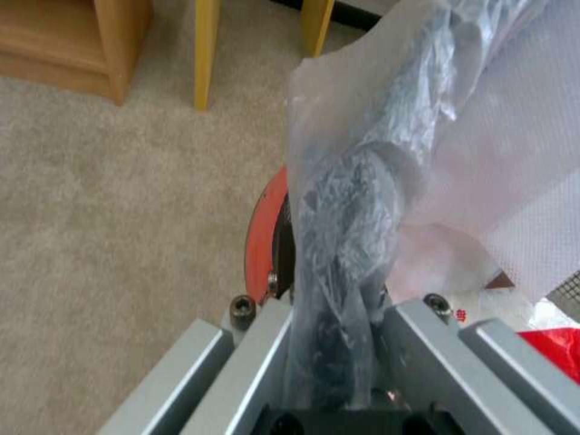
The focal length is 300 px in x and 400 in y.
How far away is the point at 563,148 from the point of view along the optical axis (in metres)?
0.123

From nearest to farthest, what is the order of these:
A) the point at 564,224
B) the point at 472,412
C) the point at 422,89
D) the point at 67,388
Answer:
the point at 472,412
the point at 422,89
the point at 564,224
the point at 67,388

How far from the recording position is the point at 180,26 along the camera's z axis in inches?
31.35

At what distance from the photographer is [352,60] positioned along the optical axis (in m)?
0.106

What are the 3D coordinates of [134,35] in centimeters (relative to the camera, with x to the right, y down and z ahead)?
(-34.2, -29.9, 65.6)

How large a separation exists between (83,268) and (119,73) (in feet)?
0.997

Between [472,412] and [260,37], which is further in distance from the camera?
[260,37]

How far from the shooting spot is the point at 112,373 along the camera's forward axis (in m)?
0.411

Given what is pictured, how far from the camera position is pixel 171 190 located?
1.853ft

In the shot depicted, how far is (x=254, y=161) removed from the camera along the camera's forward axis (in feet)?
2.105

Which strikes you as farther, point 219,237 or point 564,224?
point 219,237

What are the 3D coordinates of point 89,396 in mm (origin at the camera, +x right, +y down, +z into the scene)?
(-266, 182, 393)

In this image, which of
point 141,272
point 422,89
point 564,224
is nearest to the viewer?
point 422,89

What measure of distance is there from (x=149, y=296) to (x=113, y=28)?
373 millimetres

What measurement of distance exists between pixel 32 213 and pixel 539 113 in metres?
0.631

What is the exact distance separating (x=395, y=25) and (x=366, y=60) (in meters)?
0.011

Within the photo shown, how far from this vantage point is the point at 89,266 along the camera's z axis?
465 millimetres

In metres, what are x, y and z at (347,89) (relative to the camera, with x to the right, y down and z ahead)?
(0.020, -0.032, 0.102)

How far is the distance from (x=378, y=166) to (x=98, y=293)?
49.2 centimetres

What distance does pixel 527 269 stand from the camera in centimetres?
15.6

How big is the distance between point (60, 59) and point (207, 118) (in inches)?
10.90

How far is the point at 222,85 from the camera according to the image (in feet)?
2.378

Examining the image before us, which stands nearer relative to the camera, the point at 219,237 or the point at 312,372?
the point at 312,372
